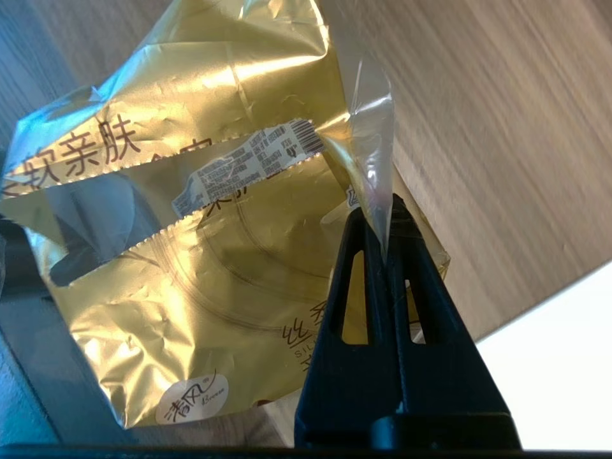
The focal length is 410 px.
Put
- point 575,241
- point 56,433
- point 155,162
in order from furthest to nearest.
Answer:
point 56,433, point 575,241, point 155,162

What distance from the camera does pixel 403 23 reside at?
267 millimetres

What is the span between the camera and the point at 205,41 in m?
0.132

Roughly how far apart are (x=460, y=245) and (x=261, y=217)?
0.549 feet

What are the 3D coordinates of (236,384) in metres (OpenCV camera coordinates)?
(-0.024, 0.054, 0.146)

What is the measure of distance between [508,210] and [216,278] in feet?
0.656

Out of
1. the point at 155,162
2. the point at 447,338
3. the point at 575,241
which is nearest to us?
the point at 447,338

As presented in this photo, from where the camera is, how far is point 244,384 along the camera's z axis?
147 mm

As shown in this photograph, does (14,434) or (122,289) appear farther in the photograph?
(14,434)

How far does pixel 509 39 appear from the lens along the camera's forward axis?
258mm

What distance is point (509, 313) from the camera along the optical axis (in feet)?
0.826

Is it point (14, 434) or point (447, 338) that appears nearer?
point (447, 338)

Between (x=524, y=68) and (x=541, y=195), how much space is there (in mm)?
84

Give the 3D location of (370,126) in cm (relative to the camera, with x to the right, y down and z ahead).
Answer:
(2.0, -3.2, 12.6)

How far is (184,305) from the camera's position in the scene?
0.138 meters

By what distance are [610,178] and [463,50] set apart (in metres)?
0.127

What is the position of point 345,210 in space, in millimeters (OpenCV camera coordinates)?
(13, -6, 135)

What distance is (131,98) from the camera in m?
0.130

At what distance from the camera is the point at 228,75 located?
0.127 m

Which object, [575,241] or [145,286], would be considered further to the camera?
[575,241]

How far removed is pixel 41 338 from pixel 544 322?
75.5 centimetres

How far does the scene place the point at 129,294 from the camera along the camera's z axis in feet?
0.457

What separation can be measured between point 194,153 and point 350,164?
0.049 meters
